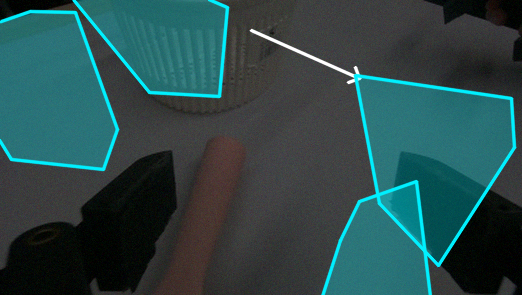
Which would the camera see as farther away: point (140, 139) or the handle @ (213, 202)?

point (140, 139)

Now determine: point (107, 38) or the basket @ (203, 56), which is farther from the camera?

point (107, 38)

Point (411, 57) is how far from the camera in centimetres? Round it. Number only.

34

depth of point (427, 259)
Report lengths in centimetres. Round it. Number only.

18

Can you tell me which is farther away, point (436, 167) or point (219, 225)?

point (219, 225)

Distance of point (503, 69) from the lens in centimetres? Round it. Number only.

35

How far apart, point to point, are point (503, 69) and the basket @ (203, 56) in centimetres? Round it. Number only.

39

